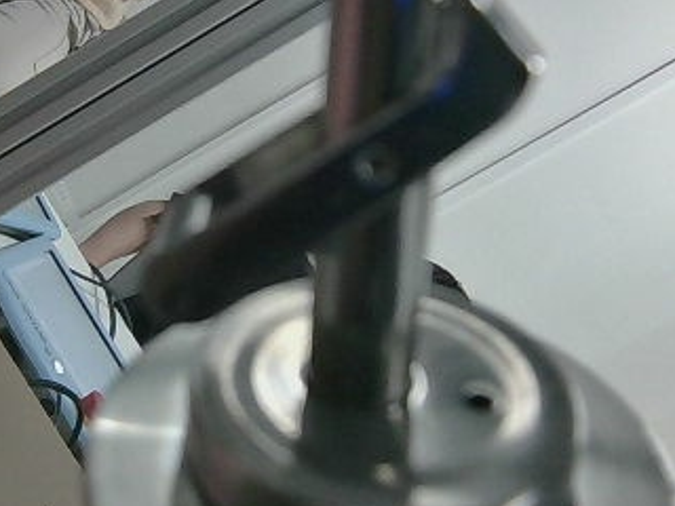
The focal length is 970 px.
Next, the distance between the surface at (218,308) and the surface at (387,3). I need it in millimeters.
The real-world distance between the surface at (218,308) and the surface at (387,3) is approximately 55 millimeters.

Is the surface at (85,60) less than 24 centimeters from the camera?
no

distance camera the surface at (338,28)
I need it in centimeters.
The surface at (338,28) sits 14.5 centimeters from the camera.

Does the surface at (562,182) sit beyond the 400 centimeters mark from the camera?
no

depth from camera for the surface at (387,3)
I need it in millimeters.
The surface at (387,3) is at a depth of 140 millimeters.

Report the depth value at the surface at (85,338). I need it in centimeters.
Along the camera's viewing axis, the surface at (85,338) is 102.6 centimeters out.

